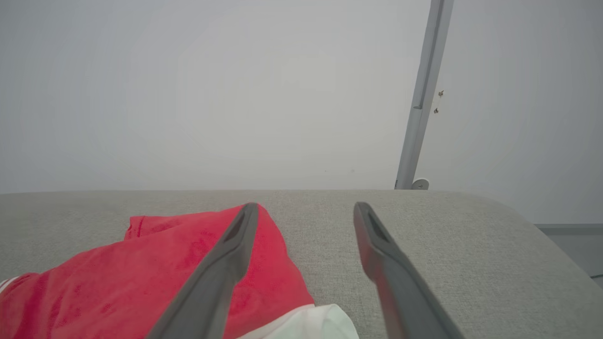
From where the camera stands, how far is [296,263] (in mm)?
262

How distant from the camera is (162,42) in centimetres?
43.3

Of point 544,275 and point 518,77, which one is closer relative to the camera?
point 544,275

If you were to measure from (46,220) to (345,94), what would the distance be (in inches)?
21.78

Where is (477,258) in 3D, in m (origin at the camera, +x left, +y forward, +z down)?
(-0.203, 0.270, 0.103)

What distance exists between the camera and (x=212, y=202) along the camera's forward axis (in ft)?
1.227

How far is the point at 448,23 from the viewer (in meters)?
0.457

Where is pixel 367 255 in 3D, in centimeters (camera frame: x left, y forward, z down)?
(-2.3, 8.4, 3.1)

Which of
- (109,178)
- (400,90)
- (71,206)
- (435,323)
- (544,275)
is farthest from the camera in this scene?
(109,178)

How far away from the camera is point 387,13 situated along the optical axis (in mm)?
417

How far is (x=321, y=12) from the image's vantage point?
0.417 meters

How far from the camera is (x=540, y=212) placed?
693mm

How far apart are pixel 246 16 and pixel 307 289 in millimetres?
445

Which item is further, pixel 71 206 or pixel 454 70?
pixel 454 70

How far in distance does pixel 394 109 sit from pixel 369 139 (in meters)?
0.080

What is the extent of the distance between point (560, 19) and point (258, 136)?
671 millimetres

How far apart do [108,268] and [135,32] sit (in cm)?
42.3

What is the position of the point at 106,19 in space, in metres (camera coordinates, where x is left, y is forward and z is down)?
(0.355, 0.412, -0.273)

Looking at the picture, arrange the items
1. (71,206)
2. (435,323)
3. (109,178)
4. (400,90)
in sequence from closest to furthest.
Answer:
(435,323) < (71,206) < (400,90) < (109,178)

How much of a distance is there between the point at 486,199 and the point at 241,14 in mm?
533

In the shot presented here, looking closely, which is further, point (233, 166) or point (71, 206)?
point (233, 166)

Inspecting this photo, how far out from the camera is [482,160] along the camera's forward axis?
2.018 feet

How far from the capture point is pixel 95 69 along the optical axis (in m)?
0.452
